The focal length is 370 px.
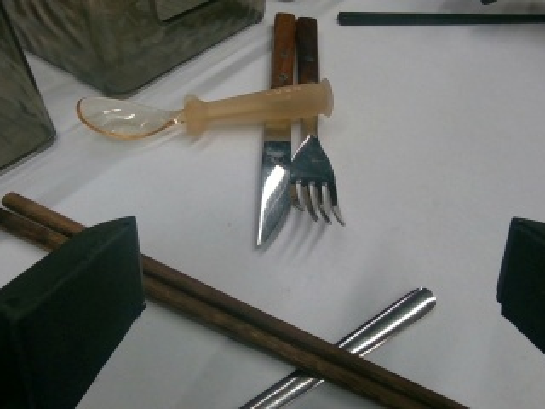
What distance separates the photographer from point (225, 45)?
259 mm

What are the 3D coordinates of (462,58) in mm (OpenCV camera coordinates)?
(153, -117, 290)

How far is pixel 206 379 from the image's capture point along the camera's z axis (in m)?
0.12

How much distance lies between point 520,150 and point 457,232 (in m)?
0.09

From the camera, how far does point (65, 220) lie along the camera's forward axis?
0.498 ft

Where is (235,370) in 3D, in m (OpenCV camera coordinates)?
(-0.012, 0.057, 0.126)

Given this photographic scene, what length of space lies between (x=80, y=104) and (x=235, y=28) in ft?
0.42

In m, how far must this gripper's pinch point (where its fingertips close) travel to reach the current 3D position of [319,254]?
0.05

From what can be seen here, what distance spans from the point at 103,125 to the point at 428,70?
0.23 meters

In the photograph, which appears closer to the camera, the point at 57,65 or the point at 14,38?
the point at 14,38

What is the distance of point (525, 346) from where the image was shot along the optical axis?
0.463 ft

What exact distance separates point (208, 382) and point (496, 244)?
144 millimetres

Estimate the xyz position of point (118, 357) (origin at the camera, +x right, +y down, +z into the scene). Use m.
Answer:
(-0.052, 0.051, 0.126)

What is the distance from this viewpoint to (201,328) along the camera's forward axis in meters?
0.14

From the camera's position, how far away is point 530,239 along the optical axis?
0.234 ft

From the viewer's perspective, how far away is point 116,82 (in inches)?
8.00

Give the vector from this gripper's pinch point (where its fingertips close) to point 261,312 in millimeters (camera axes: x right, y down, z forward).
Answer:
(-18, 32, 23)

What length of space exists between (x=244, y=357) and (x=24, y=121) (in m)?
0.14

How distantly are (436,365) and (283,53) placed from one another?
0.654 ft

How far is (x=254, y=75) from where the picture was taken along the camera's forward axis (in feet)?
0.79

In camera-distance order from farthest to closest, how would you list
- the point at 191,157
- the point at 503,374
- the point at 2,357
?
the point at 191,157, the point at 503,374, the point at 2,357

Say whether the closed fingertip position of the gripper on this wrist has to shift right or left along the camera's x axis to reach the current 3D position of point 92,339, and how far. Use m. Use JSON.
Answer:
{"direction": "left", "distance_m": 0.048}

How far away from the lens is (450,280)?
0.518 feet

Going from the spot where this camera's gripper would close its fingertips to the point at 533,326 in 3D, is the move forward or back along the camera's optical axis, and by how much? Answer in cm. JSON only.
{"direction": "back", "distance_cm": 4.0}

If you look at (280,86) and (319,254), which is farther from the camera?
(280,86)

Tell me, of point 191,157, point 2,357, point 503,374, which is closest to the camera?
point 2,357
